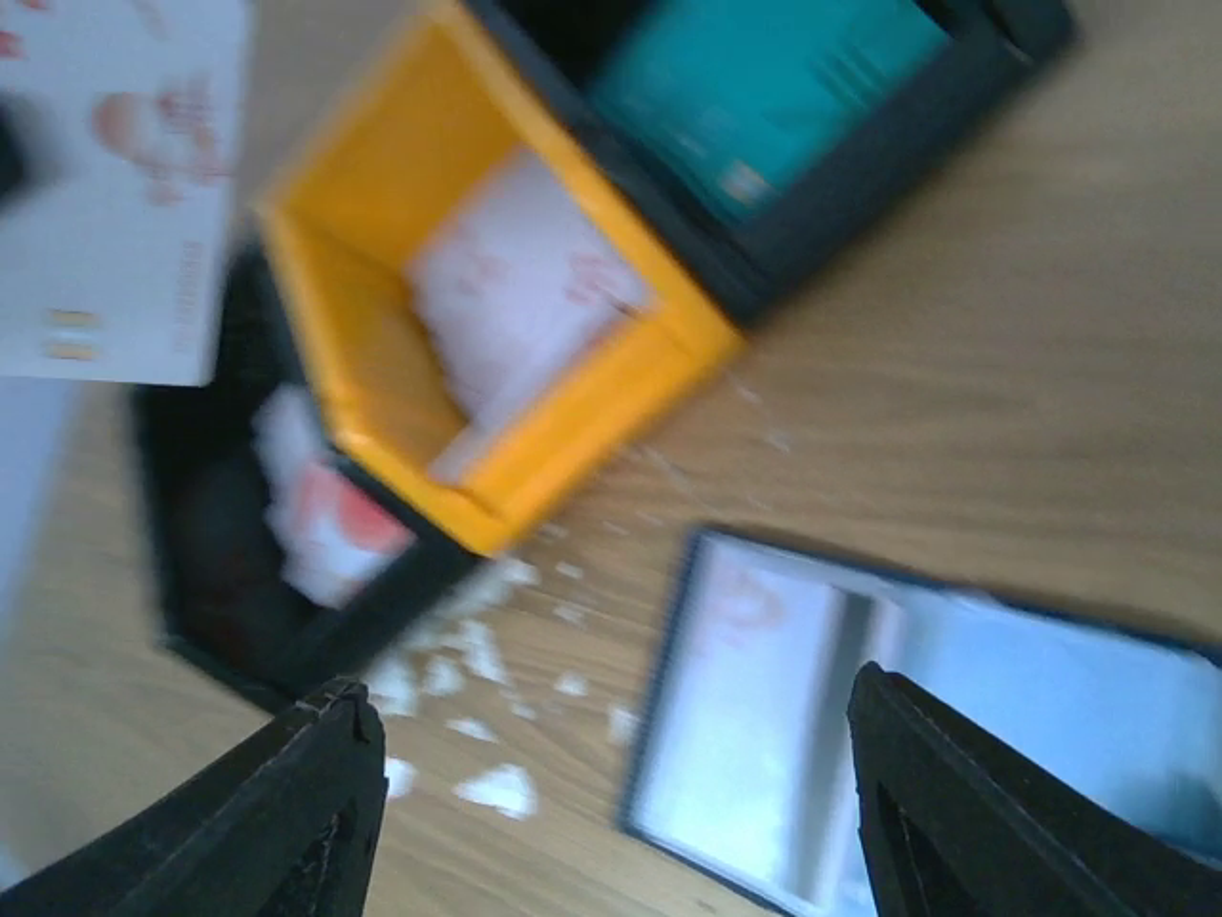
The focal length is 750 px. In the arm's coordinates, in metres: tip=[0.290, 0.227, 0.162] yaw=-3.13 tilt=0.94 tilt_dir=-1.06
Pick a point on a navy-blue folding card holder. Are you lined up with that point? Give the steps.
Navy-blue folding card holder: at (1070, 711)
Going straight down, the gripper lands at: (902, 714)
Gap right in the image: about 0.042 m
Gap up in the image: about 0.000 m
Image right, in the arm's axes = (cos(yaw), sin(yaw)) = (cos(-3.13), sin(-3.13)) = (-1.000, -0.012)
Image up, in the arm's axes = (-sin(yaw), cos(yaw)) = (0.012, -1.000)
Move = gap right * image right + gap up * image up = 0.042 * (-1.000, -0.012) + 0.000 * (0.012, -1.000) = (-0.042, -0.001) m
New position = tip + move = (0.290, 0.227) + (-0.042, -0.001) = (0.248, 0.226) m
Length of the move = sqrt((-0.042)^2 + (-0.001)^2) = 0.042 m
Lined up (within 0.02 m)? 0.042 >= 0.02, so no
